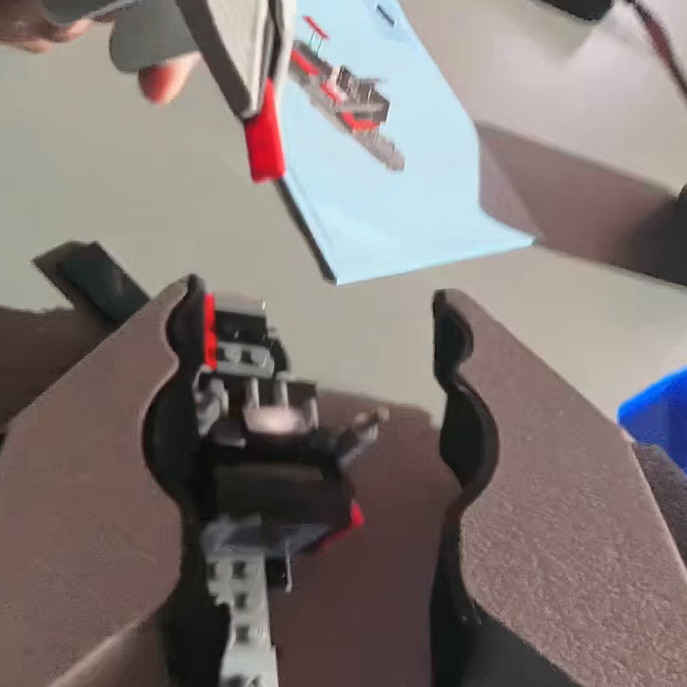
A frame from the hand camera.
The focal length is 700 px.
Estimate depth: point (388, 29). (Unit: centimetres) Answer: 37.1
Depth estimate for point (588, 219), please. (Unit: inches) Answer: 14.5
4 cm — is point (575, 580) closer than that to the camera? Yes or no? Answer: no
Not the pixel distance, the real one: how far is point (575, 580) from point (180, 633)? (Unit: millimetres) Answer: 42
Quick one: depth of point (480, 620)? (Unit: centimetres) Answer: 7.0
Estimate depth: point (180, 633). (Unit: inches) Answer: 2.8
